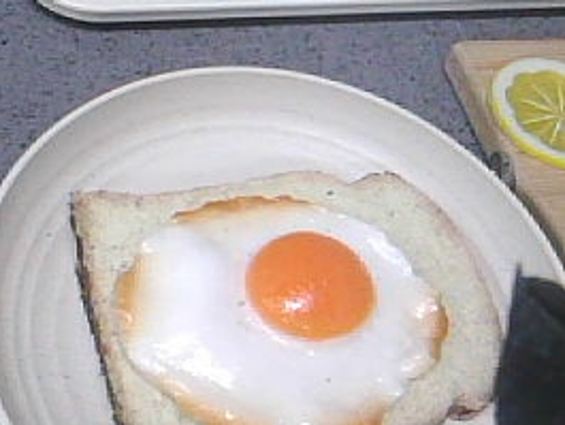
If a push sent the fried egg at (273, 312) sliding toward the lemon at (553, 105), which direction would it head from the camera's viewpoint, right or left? right
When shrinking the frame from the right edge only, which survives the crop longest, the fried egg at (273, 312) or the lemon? the fried egg
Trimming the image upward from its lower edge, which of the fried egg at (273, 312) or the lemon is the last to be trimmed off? the lemon
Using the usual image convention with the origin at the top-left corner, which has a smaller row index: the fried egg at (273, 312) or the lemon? the lemon
